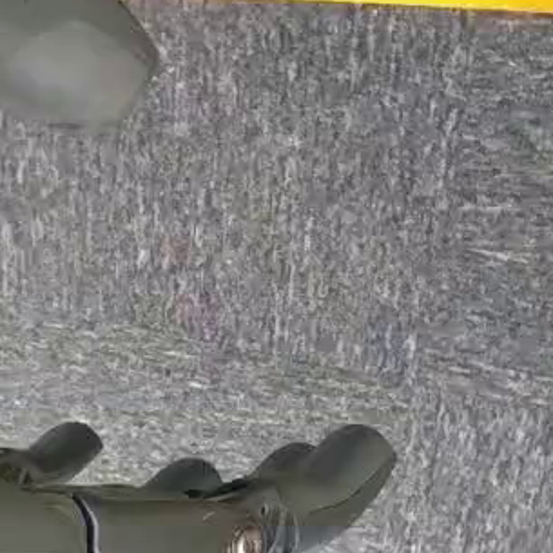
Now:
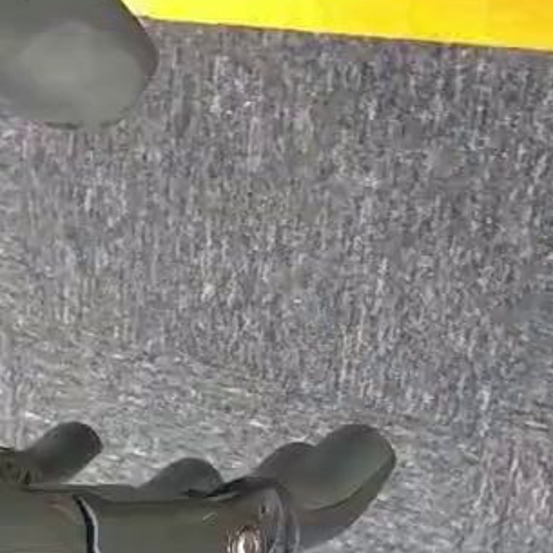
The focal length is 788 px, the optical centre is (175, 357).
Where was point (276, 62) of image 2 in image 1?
[197, 27]
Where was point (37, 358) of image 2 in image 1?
out of view
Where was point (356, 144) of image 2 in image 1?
[278, 105]
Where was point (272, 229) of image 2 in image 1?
[202, 192]
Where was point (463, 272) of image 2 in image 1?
[385, 226]
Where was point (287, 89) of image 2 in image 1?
[209, 54]
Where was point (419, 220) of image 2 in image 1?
[341, 177]
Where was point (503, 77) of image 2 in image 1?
[412, 34]
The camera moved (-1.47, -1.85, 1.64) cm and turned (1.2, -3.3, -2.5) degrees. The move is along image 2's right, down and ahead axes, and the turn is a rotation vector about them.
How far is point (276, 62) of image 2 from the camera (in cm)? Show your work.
Match in image 1: (197, 27)
Lens distortion: small
Without the rotation = (197, 27) rotated by (-1.2, 3.3, 2.5) degrees = (256, 47)
Shift in x = 256 - 276 = -20 px
Pixels from centre = 256 - 175 = 81 px
Depth = (focal length × move right - pixels from centre × move ahead) / shift = (788 × (-1.47) - 81 × 1.64) / (-20) = (-1158.36 - 132.84) / (-20) = -1291.2 / (-20) = 64.6 cm
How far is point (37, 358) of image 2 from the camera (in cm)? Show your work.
Match in image 1: out of view, so can't triangulate
Depth by eye ≈ 87.9 cm
